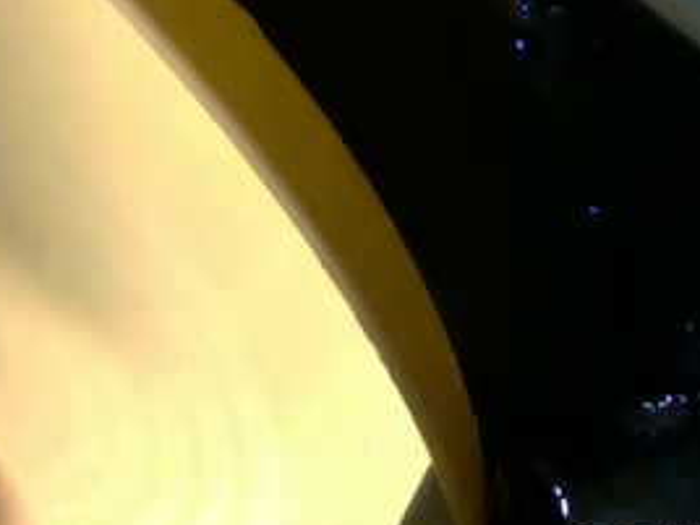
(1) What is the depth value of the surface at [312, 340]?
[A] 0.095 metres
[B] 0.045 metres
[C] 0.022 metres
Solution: A
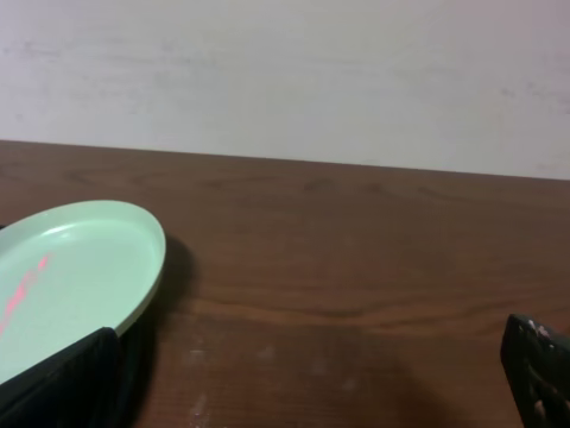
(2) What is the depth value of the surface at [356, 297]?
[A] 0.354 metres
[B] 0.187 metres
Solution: A
